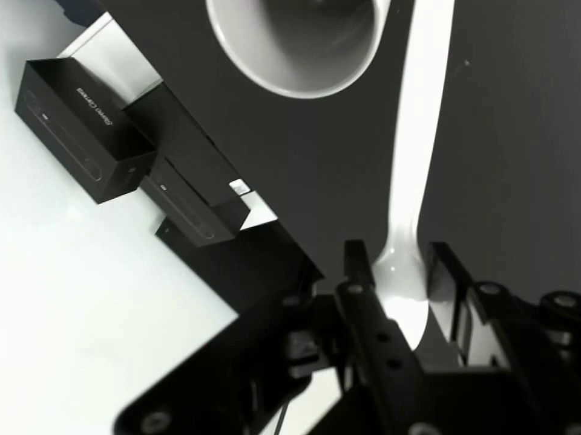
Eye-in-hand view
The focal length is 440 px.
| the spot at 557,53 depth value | 295 mm |
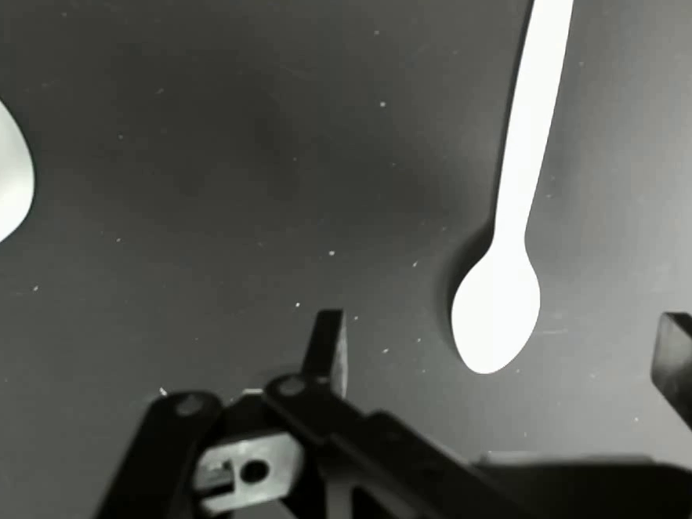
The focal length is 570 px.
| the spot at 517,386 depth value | 224 mm |
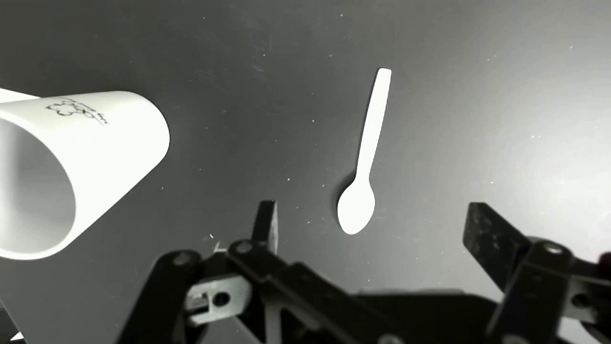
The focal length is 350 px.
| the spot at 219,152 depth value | 302 mm |
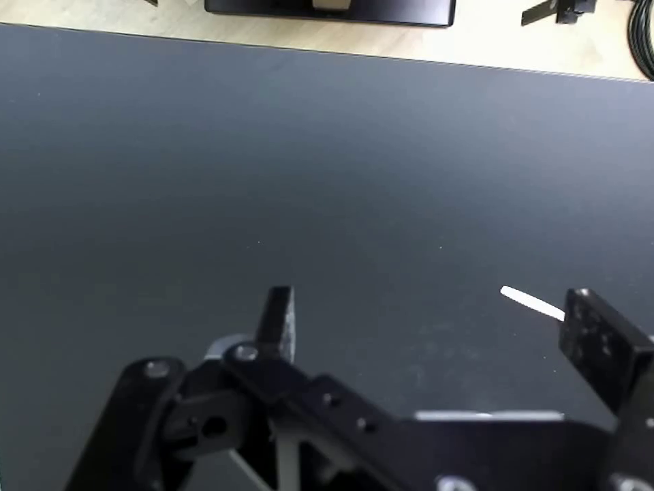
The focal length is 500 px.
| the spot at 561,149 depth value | 582 mm |
